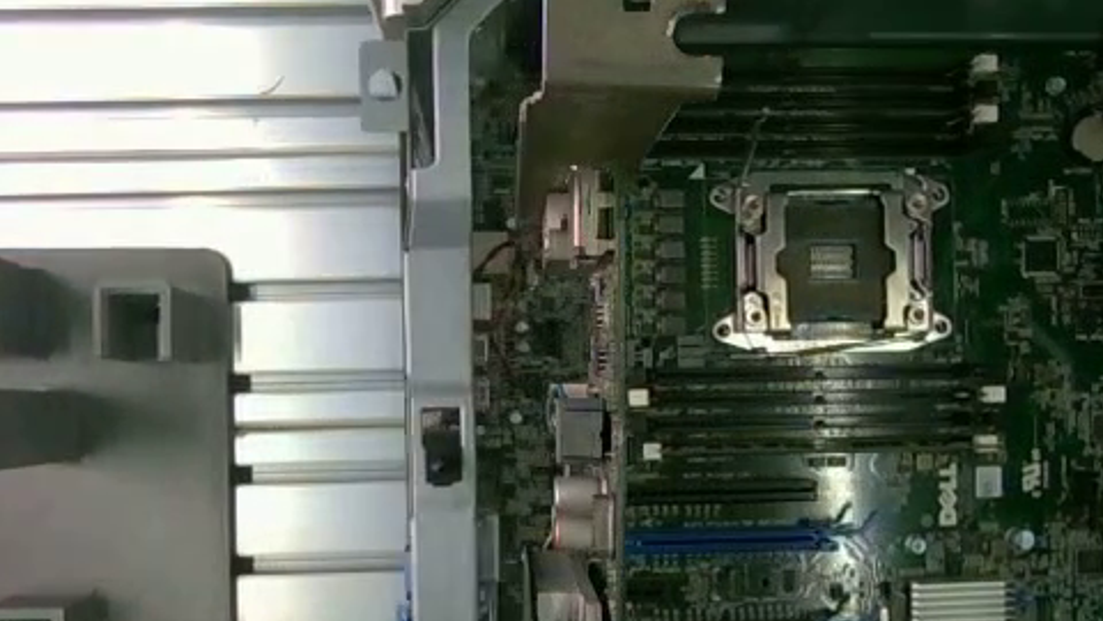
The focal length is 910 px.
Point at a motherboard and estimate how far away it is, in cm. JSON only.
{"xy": [812, 371], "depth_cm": 38.1}
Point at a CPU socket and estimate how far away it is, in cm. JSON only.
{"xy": [832, 244], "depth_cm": 37.9}
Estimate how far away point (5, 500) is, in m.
0.39
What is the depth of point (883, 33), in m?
0.37
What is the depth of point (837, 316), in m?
0.38
